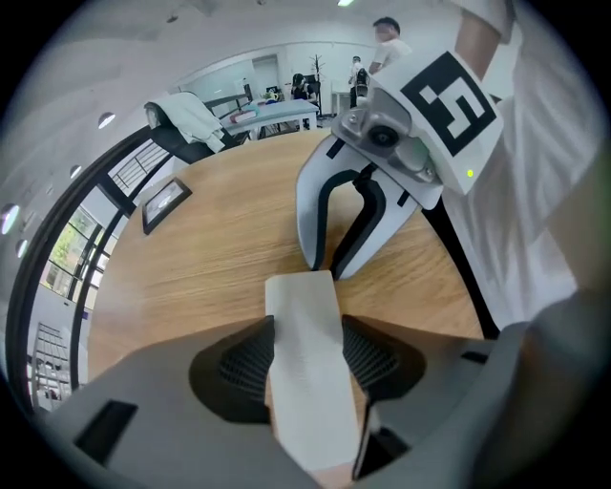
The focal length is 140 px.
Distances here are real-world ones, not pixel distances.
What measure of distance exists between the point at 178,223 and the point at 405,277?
0.401m

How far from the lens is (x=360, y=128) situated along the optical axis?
0.244 ft

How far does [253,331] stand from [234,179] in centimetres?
32.8

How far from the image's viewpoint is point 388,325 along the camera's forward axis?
6.6cm

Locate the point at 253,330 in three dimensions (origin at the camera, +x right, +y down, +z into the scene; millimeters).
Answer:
(-29, 49, 72)

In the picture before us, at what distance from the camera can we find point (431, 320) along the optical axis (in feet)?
0.376

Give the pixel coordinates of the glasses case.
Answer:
(304, 326)

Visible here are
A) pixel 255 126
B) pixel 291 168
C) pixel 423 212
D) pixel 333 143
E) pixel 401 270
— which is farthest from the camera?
pixel 255 126

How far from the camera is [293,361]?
0.090 meters

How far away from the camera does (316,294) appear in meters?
0.110

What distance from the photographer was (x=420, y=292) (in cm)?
13.2

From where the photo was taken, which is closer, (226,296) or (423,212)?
(226,296)

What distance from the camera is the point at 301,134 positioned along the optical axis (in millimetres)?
401

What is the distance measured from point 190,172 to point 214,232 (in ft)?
1.234

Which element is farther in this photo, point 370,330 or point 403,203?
point 403,203

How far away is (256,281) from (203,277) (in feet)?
0.266

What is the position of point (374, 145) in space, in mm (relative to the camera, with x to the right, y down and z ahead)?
(46, -66, 79)

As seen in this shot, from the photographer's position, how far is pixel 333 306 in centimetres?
10.7
